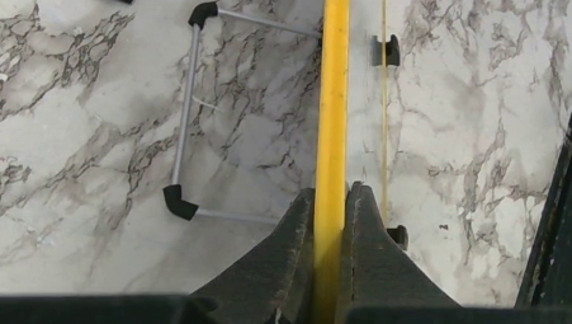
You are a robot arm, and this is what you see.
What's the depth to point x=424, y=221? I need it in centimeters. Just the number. 43.6
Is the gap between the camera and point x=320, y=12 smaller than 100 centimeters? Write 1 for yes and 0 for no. 1
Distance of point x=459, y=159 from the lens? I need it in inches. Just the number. 18.6
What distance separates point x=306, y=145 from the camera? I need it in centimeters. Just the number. 41.2
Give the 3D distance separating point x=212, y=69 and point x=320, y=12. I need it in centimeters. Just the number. 11.5
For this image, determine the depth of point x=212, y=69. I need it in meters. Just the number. 0.395
